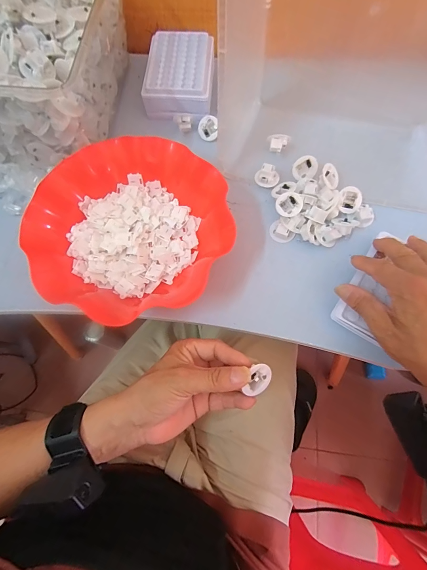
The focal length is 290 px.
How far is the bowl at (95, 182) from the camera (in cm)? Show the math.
Opposite edges: (19, 230), (236, 230)
True size ≈ 25.9 cm
Size in the image = 236 - 19 = 217 px
Distance = focal length × true size / size in the image = 290 × 25.9 / 217 = 34.6 cm
